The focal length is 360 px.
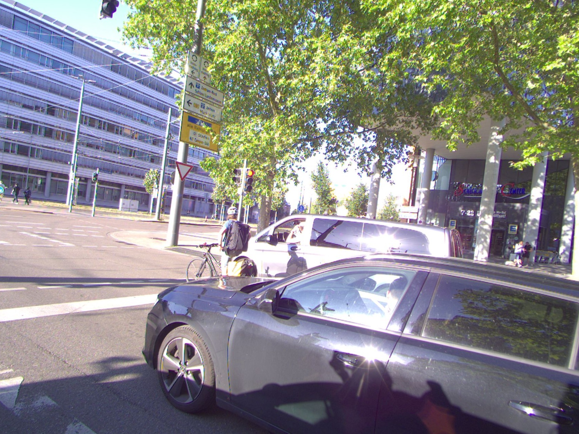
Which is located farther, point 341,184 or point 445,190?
point 341,184

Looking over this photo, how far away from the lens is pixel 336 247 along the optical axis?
703 cm

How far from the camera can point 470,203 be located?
33.8m

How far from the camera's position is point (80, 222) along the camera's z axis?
70.2ft

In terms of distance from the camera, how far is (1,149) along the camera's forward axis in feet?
163

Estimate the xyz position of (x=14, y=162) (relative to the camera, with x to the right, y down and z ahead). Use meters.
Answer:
(-39.02, -7.36, 50.88)

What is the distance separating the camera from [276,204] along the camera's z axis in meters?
50.0

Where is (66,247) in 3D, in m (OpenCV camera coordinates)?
(-6.70, 0.90, 10.68)

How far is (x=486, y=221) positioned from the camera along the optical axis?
22823 mm

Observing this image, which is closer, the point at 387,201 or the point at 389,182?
the point at 389,182

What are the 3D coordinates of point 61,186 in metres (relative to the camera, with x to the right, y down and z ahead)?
(-36.40, -4.73, 57.19)

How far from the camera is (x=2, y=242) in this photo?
10.2m

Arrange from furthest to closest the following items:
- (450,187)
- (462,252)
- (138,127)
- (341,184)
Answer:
(138,127) > (341,184) > (450,187) > (462,252)

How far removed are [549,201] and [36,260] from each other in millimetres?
39401

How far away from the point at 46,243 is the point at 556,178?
39431 millimetres

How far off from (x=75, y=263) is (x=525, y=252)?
1151 inches

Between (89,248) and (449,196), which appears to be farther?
(449,196)

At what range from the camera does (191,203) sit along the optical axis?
261 ft

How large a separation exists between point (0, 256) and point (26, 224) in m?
9.86

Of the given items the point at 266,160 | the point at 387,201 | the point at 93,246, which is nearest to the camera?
the point at 93,246

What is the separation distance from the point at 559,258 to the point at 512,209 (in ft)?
21.4

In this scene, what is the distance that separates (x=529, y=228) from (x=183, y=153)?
209 feet

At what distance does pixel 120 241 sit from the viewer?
15321mm
